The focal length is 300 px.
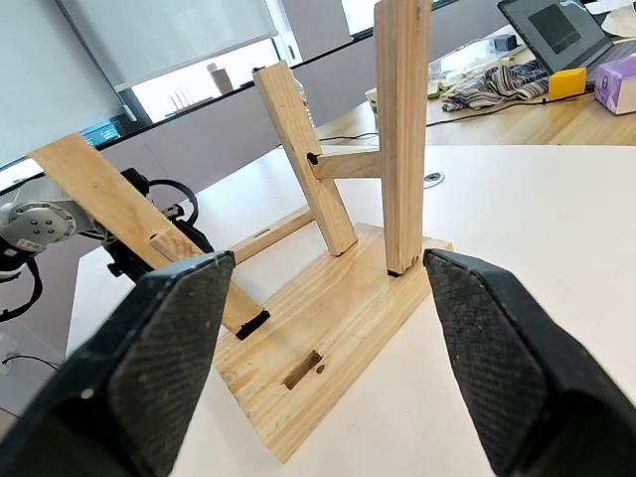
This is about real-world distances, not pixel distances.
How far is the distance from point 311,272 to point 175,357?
278 millimetres

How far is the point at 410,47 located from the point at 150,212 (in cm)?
21.8

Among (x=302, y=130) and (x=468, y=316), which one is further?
(x=302, y=130)

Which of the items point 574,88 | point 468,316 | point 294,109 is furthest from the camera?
point 574,88

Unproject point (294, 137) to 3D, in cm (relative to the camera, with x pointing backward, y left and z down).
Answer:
(-28.6, 2.8, -10.5)

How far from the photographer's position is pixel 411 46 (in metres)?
0.181

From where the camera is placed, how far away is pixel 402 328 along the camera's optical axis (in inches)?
10.50

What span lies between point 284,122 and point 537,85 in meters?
0.644

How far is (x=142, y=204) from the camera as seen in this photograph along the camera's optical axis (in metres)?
0.237

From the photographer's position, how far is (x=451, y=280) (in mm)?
83

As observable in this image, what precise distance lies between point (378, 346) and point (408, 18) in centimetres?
22.8

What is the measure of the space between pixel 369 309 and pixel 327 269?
8.8 cm

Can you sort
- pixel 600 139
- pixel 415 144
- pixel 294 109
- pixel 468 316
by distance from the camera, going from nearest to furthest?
pixel 468 316 → pixel 415 144 → pixel 294 109 → pixel 600 139

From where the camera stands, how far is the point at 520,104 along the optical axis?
615 millimetres

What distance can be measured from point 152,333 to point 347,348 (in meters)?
0.199

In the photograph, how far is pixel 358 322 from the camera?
0.843 feet

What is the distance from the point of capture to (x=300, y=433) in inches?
8.42

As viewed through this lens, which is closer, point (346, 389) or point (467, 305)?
point (467, 305)

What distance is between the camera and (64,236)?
12.62 inches

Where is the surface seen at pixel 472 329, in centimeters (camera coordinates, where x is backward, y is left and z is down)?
(-7.2, -3.5, 1.9)

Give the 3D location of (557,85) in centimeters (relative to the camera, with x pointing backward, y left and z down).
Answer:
(-58.2, -45.4, -31.5)

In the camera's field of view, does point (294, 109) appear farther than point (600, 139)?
No

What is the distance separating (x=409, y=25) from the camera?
0.574 ft
